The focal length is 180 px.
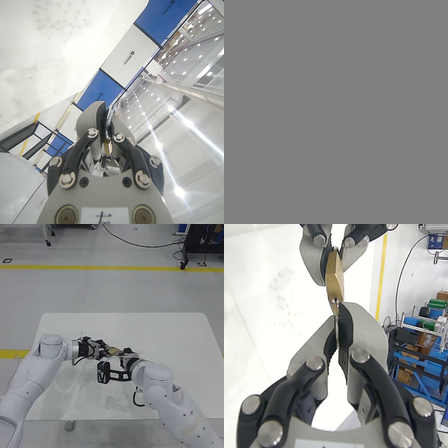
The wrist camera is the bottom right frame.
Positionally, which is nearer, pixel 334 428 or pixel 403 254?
pixel 334 428

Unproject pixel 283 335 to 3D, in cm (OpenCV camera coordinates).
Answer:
(-9.6, -0.1, 32.8)

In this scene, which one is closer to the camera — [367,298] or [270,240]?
[270,240]

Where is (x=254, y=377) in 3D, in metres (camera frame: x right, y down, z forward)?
(-0.143, 0.074, 0.313)

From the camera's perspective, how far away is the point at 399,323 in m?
3.12

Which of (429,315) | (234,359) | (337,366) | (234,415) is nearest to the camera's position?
(234,359)

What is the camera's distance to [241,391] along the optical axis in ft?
1.00

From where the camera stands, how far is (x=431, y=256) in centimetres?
369.7

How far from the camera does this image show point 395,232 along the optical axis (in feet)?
6.77

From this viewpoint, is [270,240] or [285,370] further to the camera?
[285,370]

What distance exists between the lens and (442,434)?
3.04 meters

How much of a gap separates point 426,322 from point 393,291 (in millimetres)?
1387

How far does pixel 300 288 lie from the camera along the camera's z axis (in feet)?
1.05

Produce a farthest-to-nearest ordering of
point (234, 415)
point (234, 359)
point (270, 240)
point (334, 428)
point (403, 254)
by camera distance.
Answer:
point (403, 254), point (334, 428), point (234, 415), point (234, 359), point (270, 240)

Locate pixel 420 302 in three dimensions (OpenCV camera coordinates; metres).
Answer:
(1.917, -0.745, 3.918)

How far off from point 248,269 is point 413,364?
3067 millimetres

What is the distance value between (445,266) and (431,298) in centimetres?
133.7

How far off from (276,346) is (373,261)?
182.3 cm

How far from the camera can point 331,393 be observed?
0.53 meters

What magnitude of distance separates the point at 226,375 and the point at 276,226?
0.806 ft

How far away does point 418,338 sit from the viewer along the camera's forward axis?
3.10 meters

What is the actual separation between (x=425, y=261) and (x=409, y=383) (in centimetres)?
240.8

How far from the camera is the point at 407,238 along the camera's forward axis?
94.43 inches
